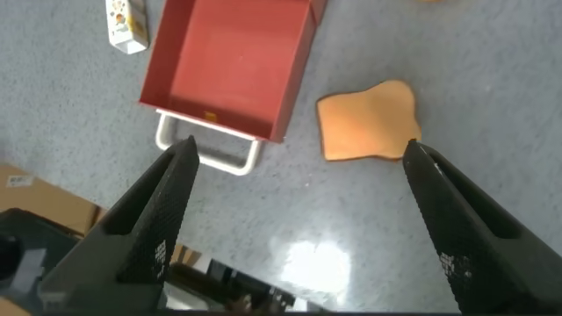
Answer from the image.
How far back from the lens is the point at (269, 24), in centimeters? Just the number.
39.6
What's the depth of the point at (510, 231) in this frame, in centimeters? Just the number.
7.6
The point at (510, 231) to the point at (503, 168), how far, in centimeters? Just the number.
32.2
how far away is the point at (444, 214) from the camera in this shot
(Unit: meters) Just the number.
0.092
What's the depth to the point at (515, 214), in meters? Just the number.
0.323
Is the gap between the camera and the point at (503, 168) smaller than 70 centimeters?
Yes.
